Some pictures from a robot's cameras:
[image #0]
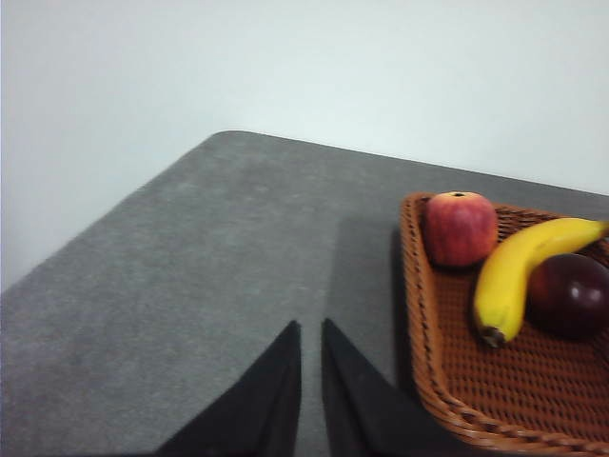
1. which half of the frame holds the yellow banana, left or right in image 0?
Right.
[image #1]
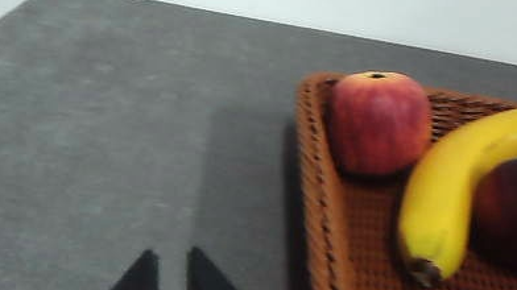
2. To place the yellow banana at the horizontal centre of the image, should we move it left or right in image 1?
Left.
